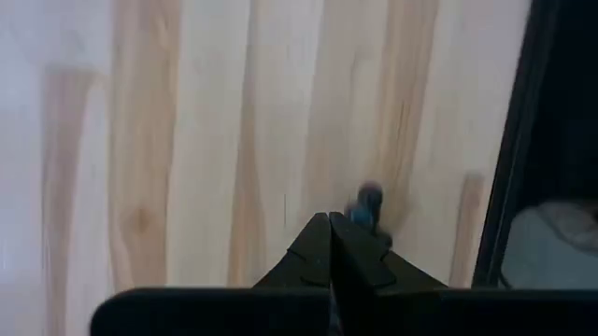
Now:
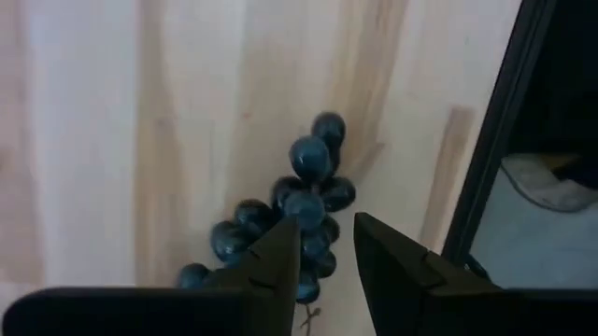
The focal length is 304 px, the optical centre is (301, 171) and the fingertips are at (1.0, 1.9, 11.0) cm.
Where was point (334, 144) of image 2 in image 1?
[375, 204]
